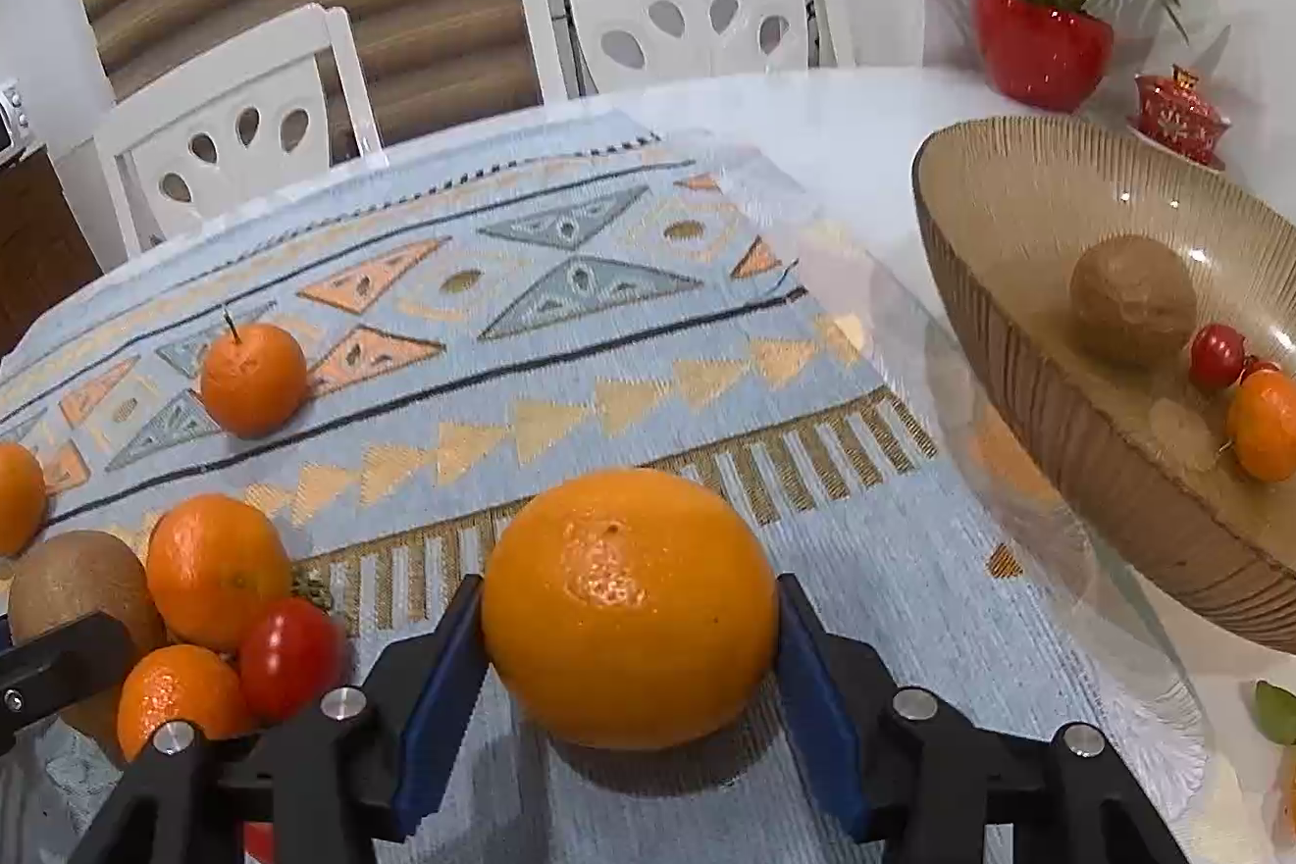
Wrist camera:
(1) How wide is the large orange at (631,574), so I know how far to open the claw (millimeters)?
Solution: 54
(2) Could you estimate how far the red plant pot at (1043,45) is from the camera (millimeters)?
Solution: 378
